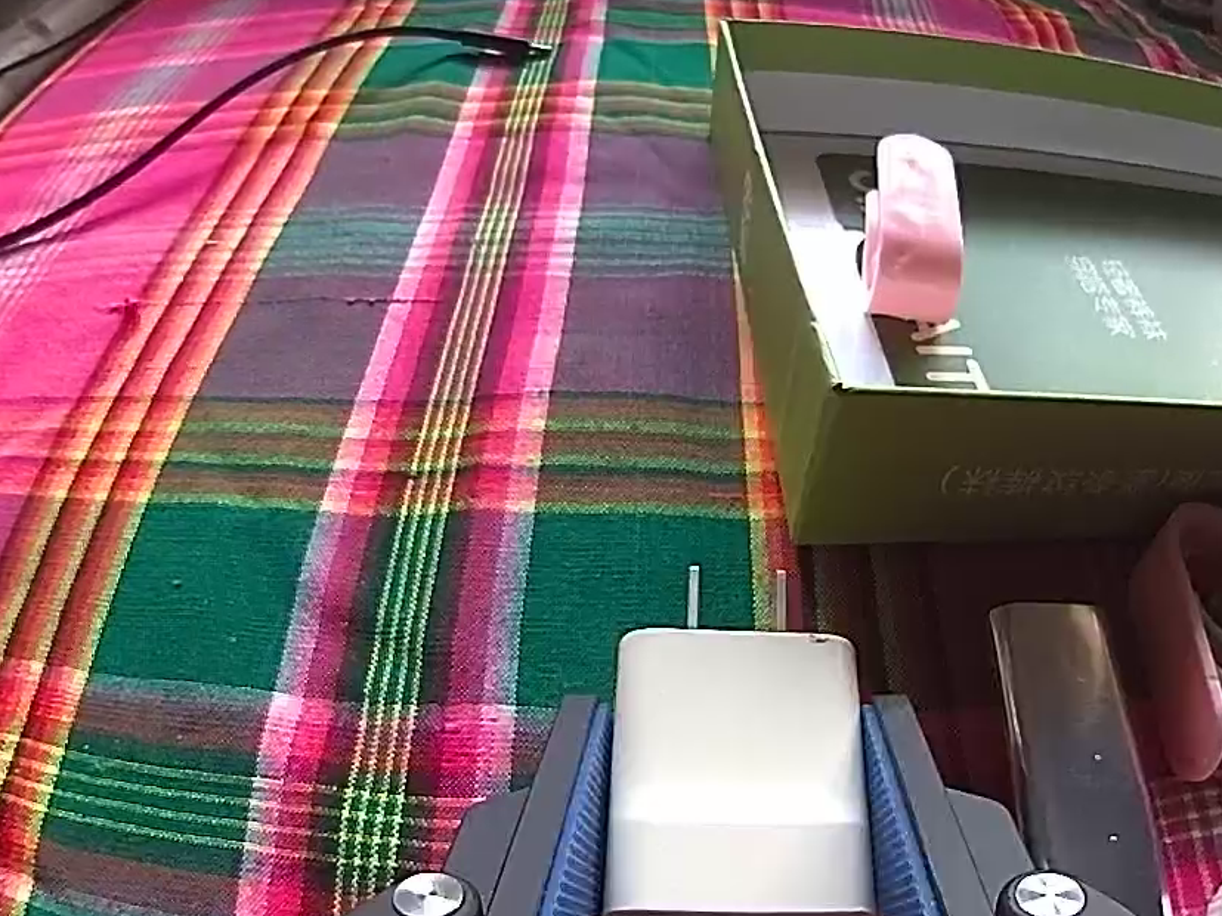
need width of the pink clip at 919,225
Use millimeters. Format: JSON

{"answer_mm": 20}

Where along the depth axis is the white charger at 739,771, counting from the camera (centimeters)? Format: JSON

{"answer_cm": 10.7}

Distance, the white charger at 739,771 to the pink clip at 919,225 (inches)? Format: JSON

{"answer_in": 4.7}

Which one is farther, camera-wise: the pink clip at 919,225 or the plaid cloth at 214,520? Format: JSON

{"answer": "pink clip"}

